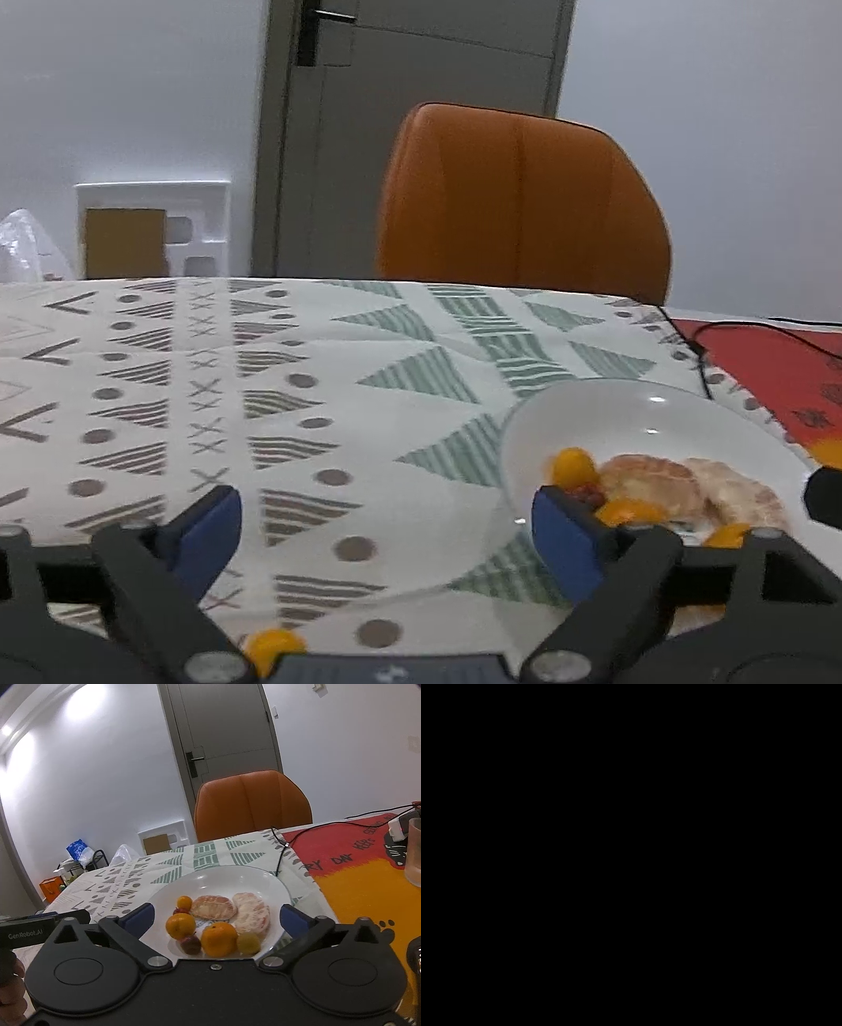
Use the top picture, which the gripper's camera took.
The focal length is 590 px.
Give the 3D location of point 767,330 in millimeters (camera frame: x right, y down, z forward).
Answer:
(423, -17, 630)

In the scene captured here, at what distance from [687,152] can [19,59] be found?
1756 mm

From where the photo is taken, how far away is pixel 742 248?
1051 mm

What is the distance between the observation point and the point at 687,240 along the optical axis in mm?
1213

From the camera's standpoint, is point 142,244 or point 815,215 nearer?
point 815,215

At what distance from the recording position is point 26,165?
1.366 metres

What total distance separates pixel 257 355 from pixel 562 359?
229mm

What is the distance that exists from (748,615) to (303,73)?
65.59 inches

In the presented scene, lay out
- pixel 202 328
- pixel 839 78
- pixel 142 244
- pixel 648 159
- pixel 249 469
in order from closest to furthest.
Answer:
pixel 249 469 < pixel 202 328 < pixel 839 78 < pixel 648 159 < pixel 142 244

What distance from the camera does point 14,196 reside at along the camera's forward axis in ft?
4.559

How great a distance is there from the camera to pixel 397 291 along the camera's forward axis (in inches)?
20.81

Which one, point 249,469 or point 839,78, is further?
point 839,78

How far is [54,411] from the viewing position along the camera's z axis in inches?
11.68

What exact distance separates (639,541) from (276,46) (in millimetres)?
1639

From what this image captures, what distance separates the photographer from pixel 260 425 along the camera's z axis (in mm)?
322

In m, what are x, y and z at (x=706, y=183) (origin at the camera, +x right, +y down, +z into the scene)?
(0.619, -0.343, 1.136)

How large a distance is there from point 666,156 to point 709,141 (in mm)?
149

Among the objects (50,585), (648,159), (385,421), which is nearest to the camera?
(50,585)

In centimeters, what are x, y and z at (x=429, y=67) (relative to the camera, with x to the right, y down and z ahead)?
(3.2, -79.1, 156.9)

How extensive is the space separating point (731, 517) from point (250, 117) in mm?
1563

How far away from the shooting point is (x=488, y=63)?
160.4 centimetres

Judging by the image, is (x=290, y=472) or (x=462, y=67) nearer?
(x=290, y=472)

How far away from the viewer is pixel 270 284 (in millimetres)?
504
